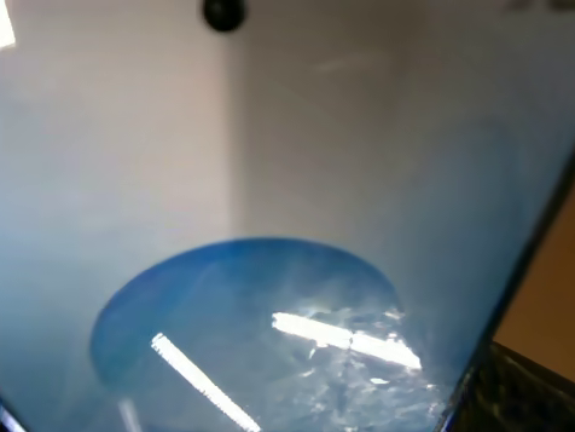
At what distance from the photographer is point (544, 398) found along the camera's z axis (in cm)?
7.1

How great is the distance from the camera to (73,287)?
191 millimetres

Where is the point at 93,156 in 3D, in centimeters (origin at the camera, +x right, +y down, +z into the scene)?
(-9.6, -2.9, 19.1)

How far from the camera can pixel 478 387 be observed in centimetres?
9.1

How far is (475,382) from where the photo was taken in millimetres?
92

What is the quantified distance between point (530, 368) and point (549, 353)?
2.542 feet

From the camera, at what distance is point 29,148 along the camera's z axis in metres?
0.174

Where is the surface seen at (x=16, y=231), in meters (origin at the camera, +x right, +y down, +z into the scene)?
(-0.128, 0.007, 0.179)

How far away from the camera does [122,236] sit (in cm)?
20.3

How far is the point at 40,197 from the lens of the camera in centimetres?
18.2

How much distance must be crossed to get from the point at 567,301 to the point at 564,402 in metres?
0.793

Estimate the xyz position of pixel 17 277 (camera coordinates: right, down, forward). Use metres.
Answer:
(-0.130, 0.030, 0.183)

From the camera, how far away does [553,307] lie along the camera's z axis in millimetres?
713

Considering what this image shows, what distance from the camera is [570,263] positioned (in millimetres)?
721
